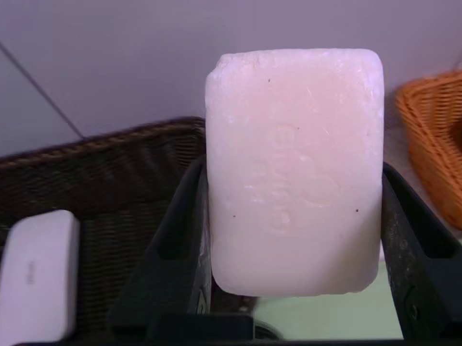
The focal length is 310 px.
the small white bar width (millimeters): 63
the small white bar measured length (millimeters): 89
